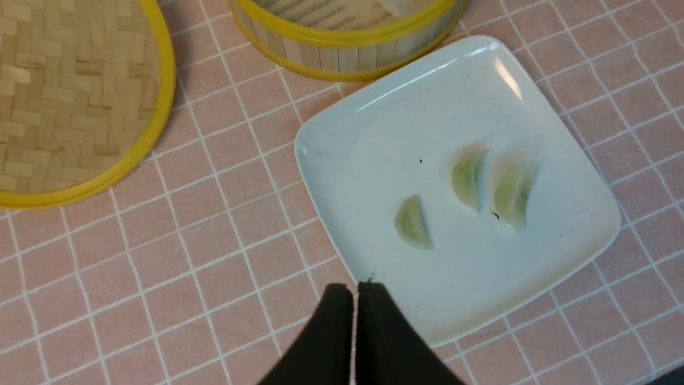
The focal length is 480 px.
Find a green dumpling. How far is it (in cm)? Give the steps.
Location: (409, 222)
Edges: (404, 201), (417, 248)
Apparent size = sqrt((417 - 404)^2 + (248 - 201)^2) = 49 px
Physical size ≈ 4.4 cm
Distance from the camera = focal length * physical size / apparent size = 480 * 4.4 / 49 = 43.1 cm
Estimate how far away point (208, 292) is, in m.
0.430
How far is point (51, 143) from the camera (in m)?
0.456
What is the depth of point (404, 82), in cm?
46.7
